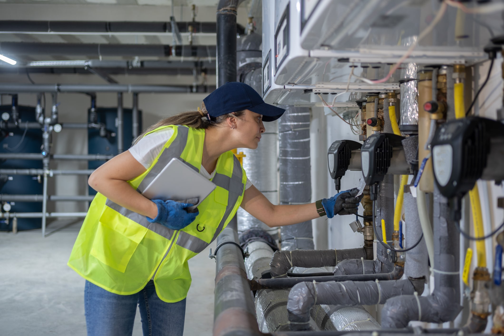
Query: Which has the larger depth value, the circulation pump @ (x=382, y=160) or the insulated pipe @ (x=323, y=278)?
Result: the insulated pipe
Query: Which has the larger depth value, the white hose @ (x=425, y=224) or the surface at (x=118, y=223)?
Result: the surface at (x=118, y=223)
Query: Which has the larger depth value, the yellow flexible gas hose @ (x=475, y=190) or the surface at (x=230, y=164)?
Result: the surface at (x=230, y=164)
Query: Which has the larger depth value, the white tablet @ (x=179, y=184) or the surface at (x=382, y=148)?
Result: the white tablet @ (x=179, y=184)
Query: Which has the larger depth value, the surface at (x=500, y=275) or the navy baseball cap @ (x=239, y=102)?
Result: the navy baseball cap @ (x=239, y=102)
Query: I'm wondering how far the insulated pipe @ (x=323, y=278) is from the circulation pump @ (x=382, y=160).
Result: 48.1 cm
